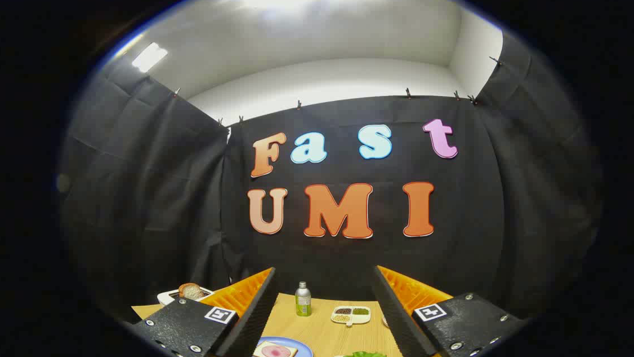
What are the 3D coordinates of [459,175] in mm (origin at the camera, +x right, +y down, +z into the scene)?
(802, -44, 820)

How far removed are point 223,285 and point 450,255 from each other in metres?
1.474

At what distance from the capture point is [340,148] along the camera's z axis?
1.116 m

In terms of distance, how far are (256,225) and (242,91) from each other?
1.995 metres

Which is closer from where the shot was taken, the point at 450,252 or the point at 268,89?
the point at 450,252

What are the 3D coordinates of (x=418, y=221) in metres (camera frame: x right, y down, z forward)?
(0.515, 0.240, 0.813)

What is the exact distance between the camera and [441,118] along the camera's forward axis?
3.245 feet

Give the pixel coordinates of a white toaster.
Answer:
(168, 295)

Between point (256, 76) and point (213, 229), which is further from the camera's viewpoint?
point (256, 76)

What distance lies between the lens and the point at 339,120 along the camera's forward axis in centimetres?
121.3

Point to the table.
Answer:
(324, 336)

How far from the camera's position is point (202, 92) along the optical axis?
243.2cm

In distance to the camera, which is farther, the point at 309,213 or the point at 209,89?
the point at 209,89

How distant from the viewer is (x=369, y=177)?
0.986m

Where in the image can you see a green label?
(303, 299)

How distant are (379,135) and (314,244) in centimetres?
83.0

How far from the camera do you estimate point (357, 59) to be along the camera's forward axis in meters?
1.825

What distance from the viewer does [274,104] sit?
5.607 feet

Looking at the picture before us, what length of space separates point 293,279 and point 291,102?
5.469ft

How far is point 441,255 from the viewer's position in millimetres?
702

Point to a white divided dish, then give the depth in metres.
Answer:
(351,314), 0.540 metres
